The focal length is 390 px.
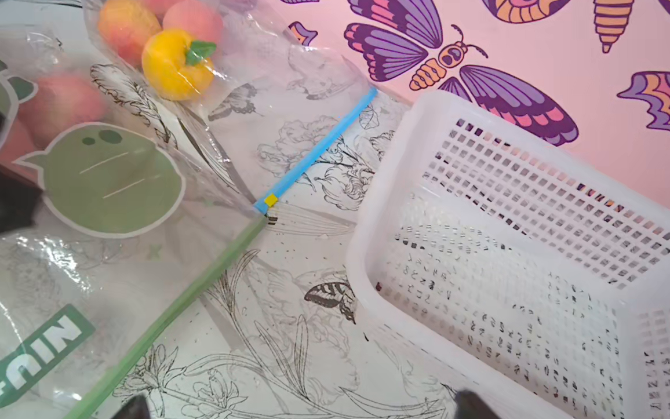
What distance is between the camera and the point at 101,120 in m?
0.34

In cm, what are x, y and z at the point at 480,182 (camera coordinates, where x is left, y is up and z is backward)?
(-16.0, 2.9, -45.3)

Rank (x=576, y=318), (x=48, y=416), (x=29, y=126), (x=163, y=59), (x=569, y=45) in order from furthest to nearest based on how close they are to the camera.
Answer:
(x=569, y=45) → (x=576, y=318) → (x=163, y=59) → (x=29, y=126) → (x=48, y=416)

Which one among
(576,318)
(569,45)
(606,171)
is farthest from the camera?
(606,171)

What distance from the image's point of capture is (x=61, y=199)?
266 mm

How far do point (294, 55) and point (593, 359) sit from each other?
1.602ft

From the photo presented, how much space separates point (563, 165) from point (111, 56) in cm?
50.9

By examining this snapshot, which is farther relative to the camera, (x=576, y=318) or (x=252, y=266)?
(x=576, y=318)

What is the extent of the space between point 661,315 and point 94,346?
536 millimetres

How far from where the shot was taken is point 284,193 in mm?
418

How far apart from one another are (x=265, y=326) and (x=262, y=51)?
363 millimetres

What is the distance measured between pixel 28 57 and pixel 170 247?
279 millimetres

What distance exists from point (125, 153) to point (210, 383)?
0.617 feet

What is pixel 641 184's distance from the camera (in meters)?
0.56

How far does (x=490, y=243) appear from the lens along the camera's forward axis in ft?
1.54

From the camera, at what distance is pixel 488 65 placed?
53.6cm

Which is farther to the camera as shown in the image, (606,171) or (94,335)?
(606,171)

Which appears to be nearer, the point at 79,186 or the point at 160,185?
the point at 79,186

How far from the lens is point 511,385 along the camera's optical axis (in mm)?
261

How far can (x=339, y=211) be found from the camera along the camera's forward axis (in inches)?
16.84

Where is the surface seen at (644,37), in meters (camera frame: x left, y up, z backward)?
(-0.342, 0.179, -0.460)

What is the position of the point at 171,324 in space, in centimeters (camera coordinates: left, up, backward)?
(13.4, -8.6, -31.0)

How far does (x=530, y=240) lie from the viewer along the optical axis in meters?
0.47
